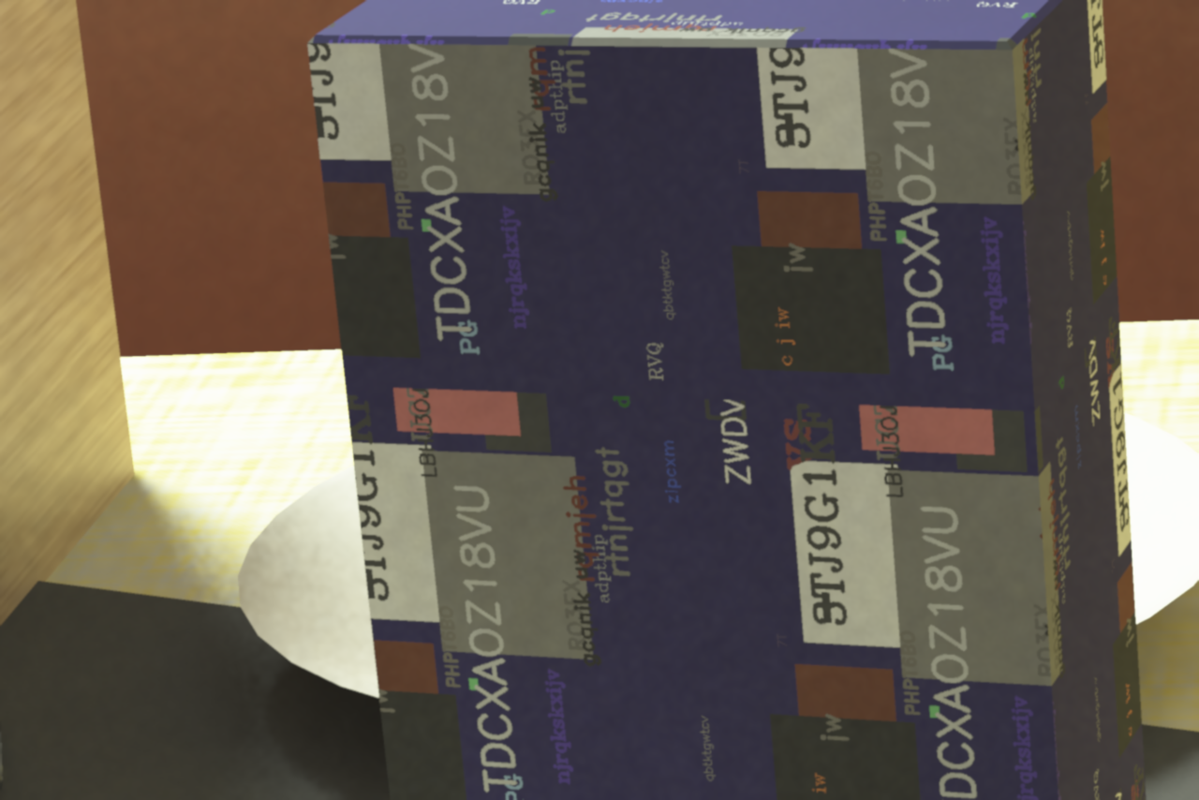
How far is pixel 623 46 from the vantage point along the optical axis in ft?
1.84

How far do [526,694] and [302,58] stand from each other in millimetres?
642

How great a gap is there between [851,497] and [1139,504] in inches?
12.10

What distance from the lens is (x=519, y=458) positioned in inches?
23.02

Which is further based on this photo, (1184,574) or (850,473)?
(1184,574)

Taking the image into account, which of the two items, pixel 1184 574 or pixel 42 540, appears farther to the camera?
pixel 42 540

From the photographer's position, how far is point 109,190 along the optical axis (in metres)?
1.24

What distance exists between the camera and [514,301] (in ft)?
1.90

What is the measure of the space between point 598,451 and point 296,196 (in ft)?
2.17

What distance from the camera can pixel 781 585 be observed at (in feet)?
1.90

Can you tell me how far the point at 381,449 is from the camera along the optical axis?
1.939ft

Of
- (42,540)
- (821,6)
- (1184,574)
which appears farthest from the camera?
(42,540)

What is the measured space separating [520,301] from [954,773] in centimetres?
7.6

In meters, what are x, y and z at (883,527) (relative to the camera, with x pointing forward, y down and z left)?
(0.571, 0.015, -0.033)

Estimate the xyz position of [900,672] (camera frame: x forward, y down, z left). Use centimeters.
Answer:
(57.7, 3.2, -3.5)

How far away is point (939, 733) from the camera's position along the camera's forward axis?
0.58 metres

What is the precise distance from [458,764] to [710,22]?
0.329 feet

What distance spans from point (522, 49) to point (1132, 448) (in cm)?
34.5

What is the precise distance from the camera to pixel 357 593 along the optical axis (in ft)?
2.85

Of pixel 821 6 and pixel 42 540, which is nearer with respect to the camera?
pixel 821 6

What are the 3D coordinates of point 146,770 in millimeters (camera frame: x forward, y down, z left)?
(832, 63, 77)

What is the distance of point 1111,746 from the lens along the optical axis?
597 mm

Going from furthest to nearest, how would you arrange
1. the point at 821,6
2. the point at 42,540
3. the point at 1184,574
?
the point at 42,540, the point at 1184,574, the point at 821,6
